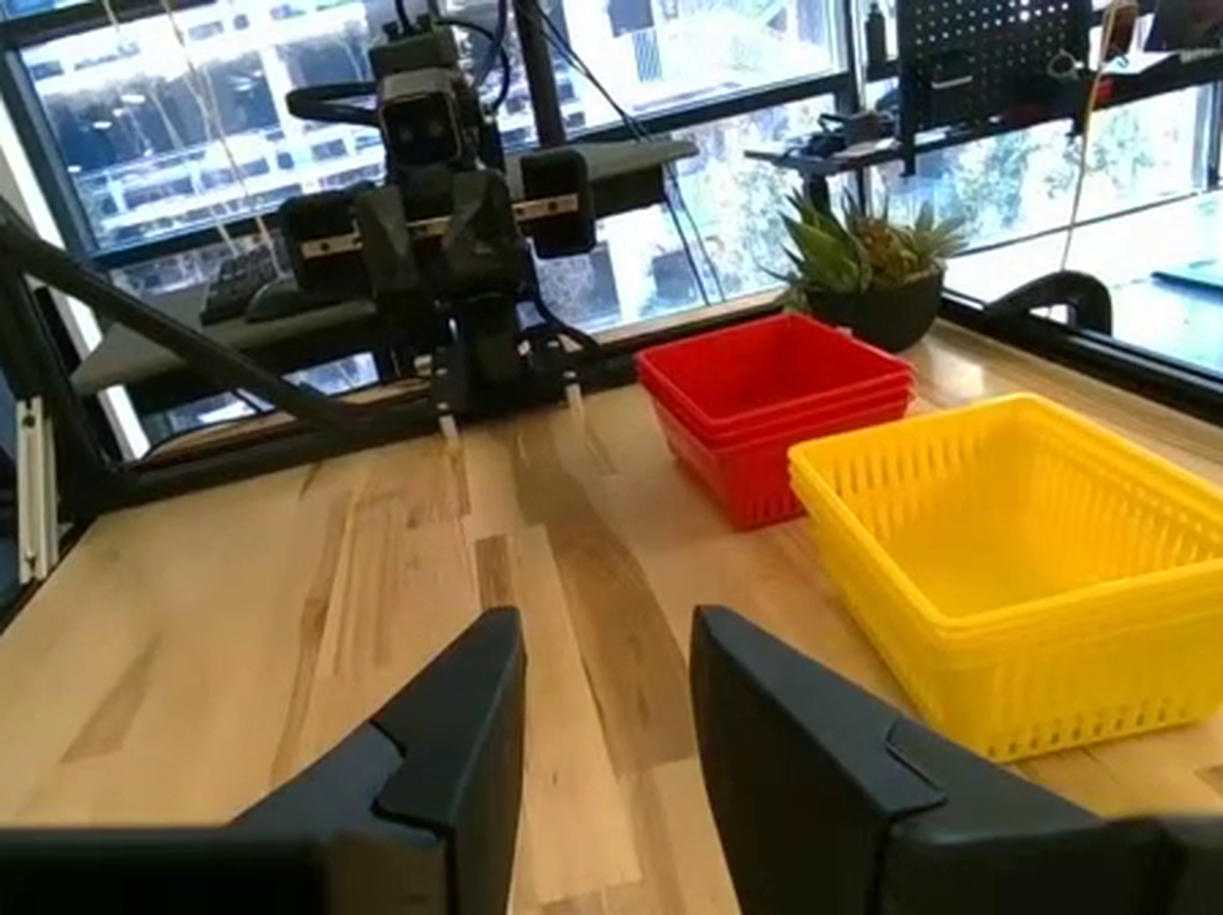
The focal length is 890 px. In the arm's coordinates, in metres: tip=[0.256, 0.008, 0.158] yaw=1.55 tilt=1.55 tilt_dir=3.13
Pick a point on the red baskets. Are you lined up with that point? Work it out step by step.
Red baskets: pixel (774, 409)
Spot straight below the gripper: below the picture
Gap right in the picture ~ 0.096 m
Gap up in the picture ~ 0.342 m
Picture right, in the arm's axes = (cos(yaw), sin(yaw)) = (cos(1.55), sin(1.55)) = (0.021, 1.000)
Picture up, in the arm's axes = (-sin(yaw), cos(yaw)) = (-1.000, 0.021)
Move = gap right * picture right + gap up * picture up = 0.096 * (0.021, 1.000) + 0.342 * (-1.000, 0.021) = (-0.340, 0.103) m
Target = tip + move = (0.256, 0.008) + (-0.340, 0.103) = (-0.084, 0.111) m
Distance to move = sqrt((-0.340)**2 + 0.103**2) = 0.355 m
Lined up (within 0.02 m)? 0.355 >= 0.02, so no
